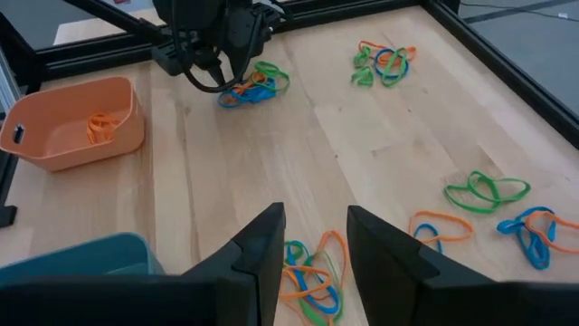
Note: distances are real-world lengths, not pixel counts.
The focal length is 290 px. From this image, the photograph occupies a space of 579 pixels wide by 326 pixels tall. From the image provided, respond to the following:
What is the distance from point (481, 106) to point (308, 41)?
0.305 metres

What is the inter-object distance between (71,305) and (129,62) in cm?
58.4

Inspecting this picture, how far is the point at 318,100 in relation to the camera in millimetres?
447

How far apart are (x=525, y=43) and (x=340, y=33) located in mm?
2164

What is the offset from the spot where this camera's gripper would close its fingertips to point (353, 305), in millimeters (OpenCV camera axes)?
(51, 118, 174)

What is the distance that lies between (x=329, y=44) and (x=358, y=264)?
50.3 centimetres

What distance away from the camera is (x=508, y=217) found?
0.326 meters

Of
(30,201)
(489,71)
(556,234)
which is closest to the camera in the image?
(556,234)

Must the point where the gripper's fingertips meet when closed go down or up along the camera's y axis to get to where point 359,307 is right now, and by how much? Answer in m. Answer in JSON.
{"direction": "down", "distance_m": 0.119}

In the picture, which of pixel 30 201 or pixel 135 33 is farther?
pixel 135 33

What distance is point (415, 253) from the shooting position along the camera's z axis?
0.226ft

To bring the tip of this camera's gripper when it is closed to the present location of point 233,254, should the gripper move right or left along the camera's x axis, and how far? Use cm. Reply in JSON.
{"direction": "left", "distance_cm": 2.3}

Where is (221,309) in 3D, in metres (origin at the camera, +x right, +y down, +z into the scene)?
(-0.009, 0.018, 0.036)

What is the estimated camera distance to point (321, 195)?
13.92 inches

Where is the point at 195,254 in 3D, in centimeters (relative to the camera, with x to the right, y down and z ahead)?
(-10.3, 9.8, 31.8)

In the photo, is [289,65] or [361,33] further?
[361,33]

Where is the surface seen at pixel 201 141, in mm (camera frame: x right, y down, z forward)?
(-124, -33, 409)

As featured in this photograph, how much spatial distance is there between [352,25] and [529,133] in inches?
13.67

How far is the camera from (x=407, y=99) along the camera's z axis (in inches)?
17.29

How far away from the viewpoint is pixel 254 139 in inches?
16.04

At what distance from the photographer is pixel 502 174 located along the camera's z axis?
0.358 meters

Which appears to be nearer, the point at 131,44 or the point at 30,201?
the point at 30,201

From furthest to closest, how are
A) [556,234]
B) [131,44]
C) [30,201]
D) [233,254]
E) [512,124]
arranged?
1. [131,44]
2. [512,124]
3. [30,201]
4. [556,234]
5. [233,254]

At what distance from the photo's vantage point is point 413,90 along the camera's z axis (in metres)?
0.450

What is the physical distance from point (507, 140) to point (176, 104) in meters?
0.476

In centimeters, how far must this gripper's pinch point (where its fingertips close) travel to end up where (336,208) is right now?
24.0

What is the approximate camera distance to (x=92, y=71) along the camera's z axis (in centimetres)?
50.8
